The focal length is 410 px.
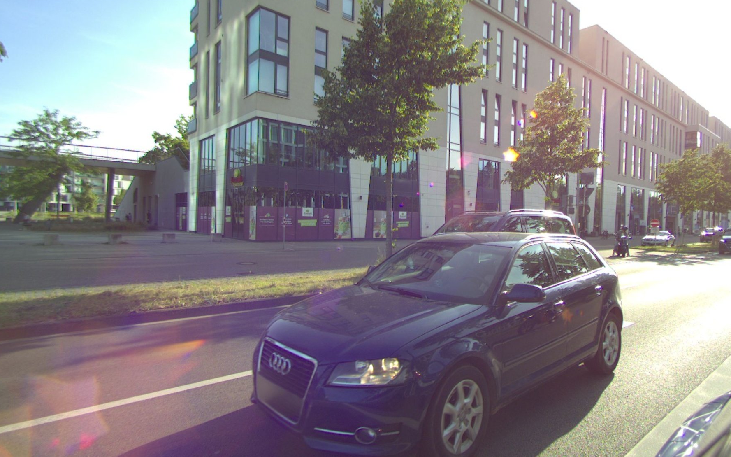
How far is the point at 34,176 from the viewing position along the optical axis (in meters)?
29.6

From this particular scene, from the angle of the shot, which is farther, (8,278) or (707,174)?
(707,174)

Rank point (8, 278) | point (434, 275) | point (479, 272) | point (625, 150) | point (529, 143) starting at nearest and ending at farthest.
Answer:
1. point (434, 275)
2. point (479, 272)
3. point (8, 278)
4. point (529, 143)
5. point (625, 150)

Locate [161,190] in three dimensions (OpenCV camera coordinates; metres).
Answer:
(-19.50, -3.54, 39.01)

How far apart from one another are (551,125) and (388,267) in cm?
1569

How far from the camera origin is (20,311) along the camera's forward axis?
5.82 m

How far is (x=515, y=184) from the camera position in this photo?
60.6 feet

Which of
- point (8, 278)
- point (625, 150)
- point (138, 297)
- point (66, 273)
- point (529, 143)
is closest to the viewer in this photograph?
point (138, 297)

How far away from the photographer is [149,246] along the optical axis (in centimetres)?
1871

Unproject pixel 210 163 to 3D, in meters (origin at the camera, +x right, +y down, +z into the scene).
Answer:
(-10.80, -4.39, 28.49)

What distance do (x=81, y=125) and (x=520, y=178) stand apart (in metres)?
33.8

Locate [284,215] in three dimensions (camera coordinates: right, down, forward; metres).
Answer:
(-3.97, -0.64, 19.91)

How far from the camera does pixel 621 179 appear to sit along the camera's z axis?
5557 centimetres

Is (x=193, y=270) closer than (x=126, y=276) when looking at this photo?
No

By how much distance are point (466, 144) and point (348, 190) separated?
12933 millimetres

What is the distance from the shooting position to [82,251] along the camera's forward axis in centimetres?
1594

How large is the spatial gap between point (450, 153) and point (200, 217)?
2107 cm

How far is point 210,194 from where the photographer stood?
28433 mm

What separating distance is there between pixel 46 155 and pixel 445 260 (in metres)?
37.5

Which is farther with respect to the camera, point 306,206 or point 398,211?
point 398,211

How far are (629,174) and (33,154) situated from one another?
67.6 metres

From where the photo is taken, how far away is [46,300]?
676cm

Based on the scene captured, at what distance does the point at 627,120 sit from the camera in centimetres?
5626
